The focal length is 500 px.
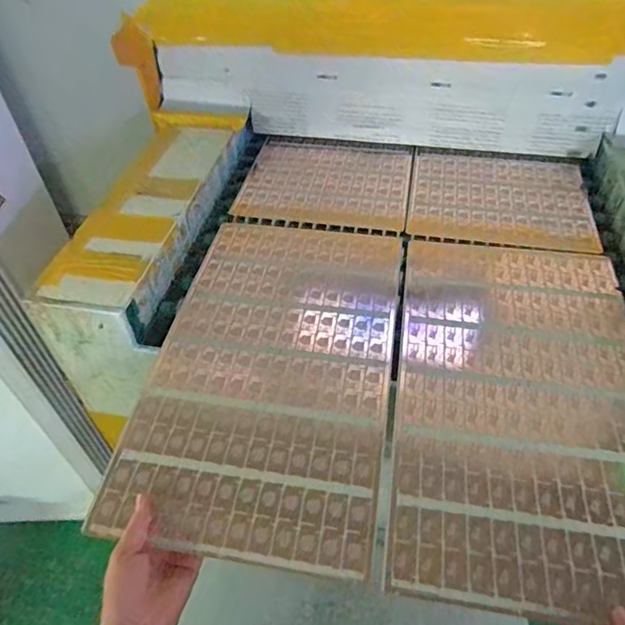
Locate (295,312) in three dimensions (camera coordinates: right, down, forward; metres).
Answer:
(-0.025, -0.001, 0.717)

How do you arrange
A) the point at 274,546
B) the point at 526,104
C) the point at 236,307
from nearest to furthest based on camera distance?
1. the point at 274,546
2. the point at 236,307
3. the point at 526,104

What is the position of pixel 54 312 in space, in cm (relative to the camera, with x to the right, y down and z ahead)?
(-34.4, 0.1, 67.3)

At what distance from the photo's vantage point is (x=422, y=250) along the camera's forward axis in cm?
81.8

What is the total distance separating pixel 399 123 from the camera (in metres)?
1.016

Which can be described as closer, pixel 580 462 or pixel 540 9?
pixel 580 462

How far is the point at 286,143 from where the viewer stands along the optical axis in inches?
41.98

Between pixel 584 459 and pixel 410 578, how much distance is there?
0.242 m

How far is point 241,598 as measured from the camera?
0.903 meters

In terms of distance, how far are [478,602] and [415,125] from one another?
0.842 metres

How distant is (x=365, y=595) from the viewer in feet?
2.977

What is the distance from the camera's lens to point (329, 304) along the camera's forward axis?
28.77 inches

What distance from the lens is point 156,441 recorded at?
1.936ft

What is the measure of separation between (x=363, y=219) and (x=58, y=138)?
85.2 cm

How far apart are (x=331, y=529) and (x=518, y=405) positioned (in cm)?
27.2

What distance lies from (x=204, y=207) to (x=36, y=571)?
4.064 ft

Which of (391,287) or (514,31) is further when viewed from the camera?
(514,31)

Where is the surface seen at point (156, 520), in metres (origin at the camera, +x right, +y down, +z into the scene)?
(-0.162, 0.217, 0.524)

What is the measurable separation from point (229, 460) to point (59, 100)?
1045 mm

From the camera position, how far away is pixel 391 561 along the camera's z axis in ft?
1.633

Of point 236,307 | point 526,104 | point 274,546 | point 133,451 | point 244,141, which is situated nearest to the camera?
point 274,546

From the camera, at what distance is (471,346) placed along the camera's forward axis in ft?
2.221
